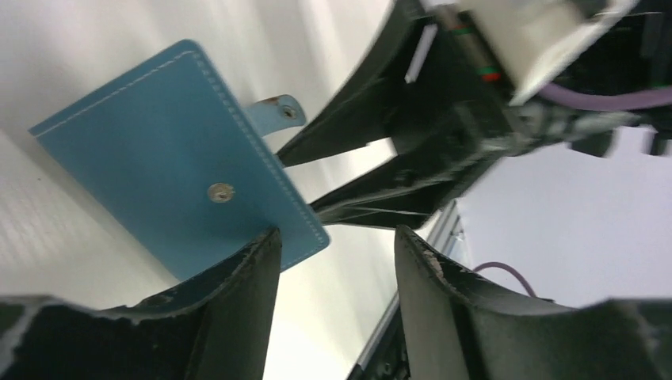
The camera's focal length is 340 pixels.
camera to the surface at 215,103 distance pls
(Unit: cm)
That's 12.5 centimeters.

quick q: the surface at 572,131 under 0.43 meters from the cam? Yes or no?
yes

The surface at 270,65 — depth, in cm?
About 24.5 centimeters.

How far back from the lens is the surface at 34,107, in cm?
It's 13.2 centimeters away.

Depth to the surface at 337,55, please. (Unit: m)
I'd say 0.323 meters.

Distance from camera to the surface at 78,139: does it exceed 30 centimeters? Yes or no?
no

